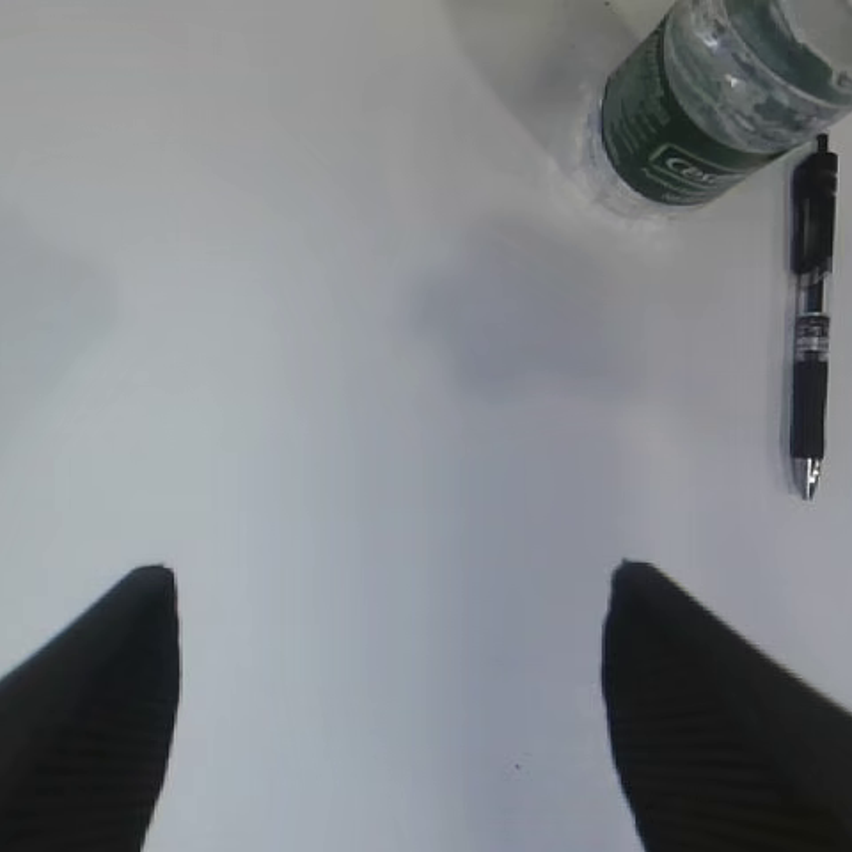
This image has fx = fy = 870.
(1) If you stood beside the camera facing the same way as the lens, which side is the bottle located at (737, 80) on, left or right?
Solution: Right.
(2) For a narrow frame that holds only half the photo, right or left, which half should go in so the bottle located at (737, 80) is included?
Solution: Right.
